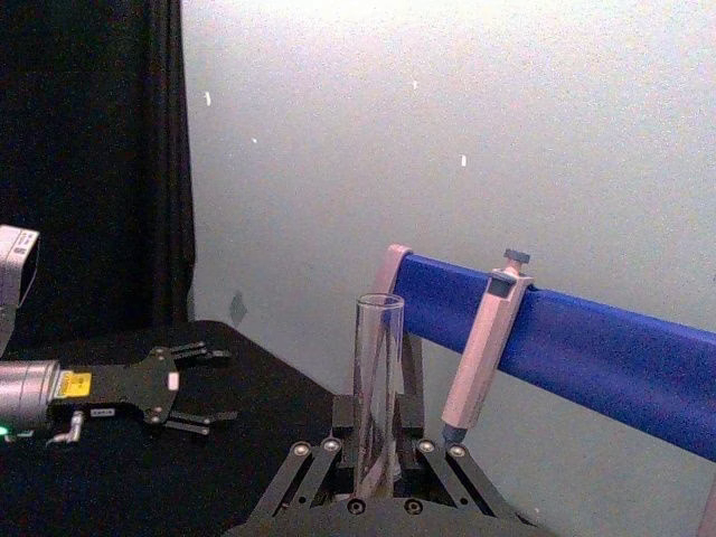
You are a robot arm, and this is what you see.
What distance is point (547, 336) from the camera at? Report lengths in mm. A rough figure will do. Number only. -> 313
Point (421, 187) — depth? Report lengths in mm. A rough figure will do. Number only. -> 533
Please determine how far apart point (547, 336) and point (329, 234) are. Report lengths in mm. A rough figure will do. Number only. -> 404
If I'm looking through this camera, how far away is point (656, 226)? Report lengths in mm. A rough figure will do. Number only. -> 362
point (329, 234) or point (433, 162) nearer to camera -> point (433, 162)
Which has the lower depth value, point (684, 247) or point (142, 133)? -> point (684, 247)
